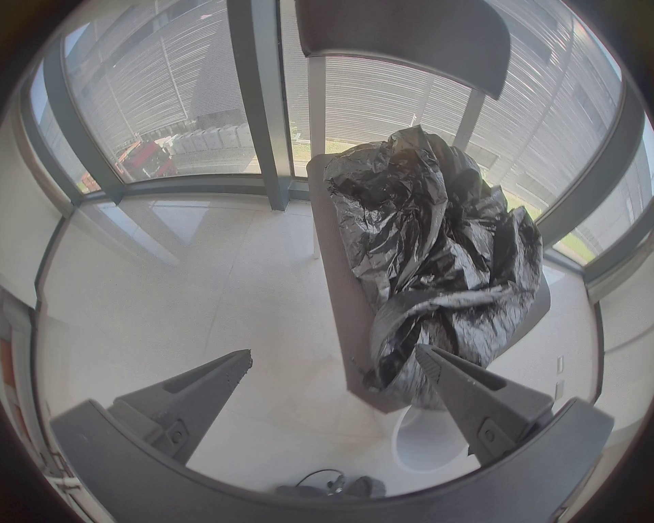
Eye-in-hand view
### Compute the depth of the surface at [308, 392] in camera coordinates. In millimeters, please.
~470 millimeters.

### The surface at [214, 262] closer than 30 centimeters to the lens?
No.

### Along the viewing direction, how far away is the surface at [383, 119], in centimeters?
~53.4 centimeters.

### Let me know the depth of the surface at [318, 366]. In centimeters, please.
~50.8 centimeters.

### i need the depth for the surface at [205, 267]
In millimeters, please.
~639 millimeters.

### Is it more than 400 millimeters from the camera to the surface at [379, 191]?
No.

